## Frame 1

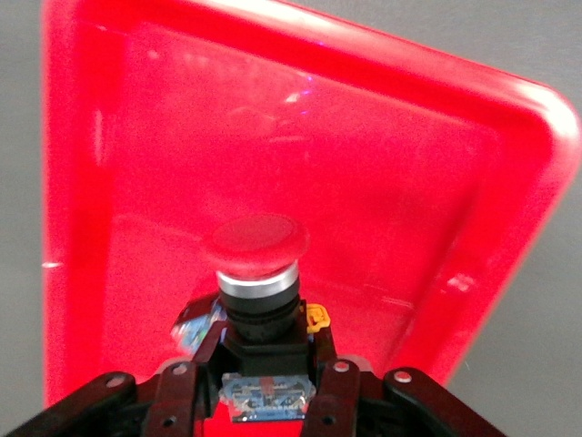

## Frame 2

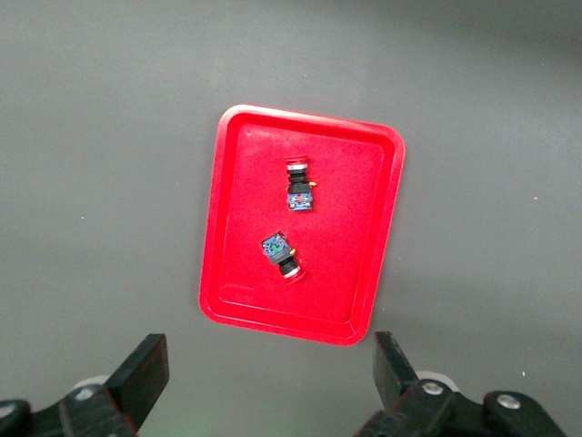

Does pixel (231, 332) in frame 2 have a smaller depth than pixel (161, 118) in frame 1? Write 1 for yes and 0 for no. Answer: 0
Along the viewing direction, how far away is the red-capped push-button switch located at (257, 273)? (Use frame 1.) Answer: about 123 mm
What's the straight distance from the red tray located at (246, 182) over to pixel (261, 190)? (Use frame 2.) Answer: about 25 mm
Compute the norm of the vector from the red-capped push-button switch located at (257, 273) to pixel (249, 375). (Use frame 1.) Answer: about 41 mm
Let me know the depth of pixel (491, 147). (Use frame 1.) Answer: about 193 mm
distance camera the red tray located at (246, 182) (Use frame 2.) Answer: about 536 mm
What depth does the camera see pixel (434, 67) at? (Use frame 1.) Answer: about 165 mm
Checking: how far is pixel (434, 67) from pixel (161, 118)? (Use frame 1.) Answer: about 145 mm
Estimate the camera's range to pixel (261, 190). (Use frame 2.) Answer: about 537 mm
